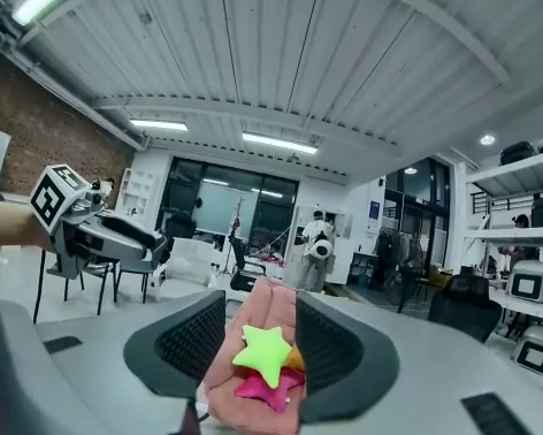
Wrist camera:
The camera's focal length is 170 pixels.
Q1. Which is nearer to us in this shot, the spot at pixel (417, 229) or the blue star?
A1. Can't see any blue star

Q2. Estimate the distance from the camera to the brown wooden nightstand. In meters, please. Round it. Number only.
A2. Not in frame

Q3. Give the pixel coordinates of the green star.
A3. (264, 350)

